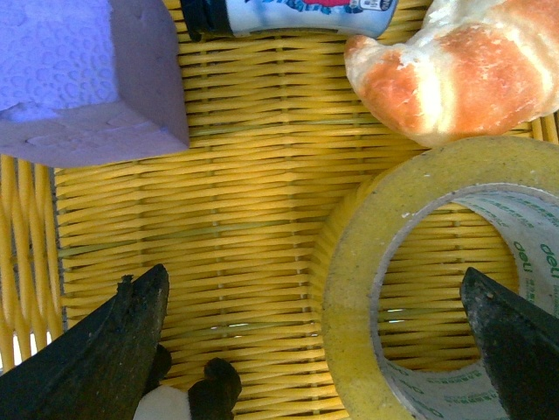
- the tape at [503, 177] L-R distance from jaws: right by 5.9 centimetres
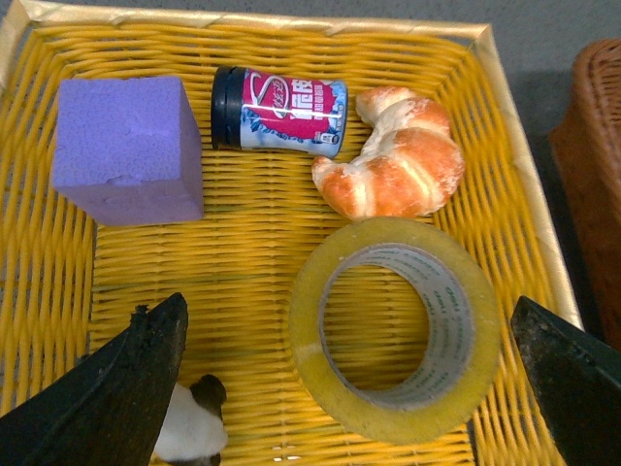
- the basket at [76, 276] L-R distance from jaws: left by 13.9 centimetres
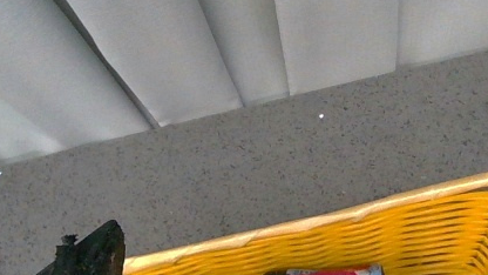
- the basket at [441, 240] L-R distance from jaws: right by 10.3 centimetres
